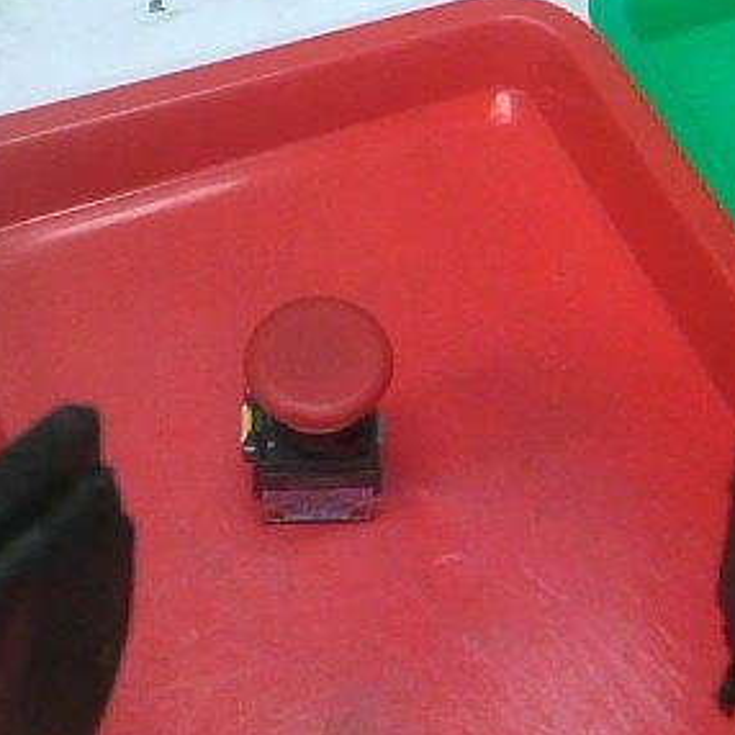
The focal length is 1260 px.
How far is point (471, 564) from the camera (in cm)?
37.2
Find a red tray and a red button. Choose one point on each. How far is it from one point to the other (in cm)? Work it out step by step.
Red tray: at (461, 682), depth ≈ 35.1 cm
Red button: at (319, 358), depth ≈ 32.2 cm
Gap in the image plane ≈ 10.0 cm
Depth gap = 35.1 − 32.2 = 2.9 cm
Straight-line distance = √(gap in the image plane² + depth gap²) = √(10.0² + 2.9²) = 10.4 cm
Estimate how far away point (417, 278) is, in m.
0.432
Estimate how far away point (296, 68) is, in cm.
44.6
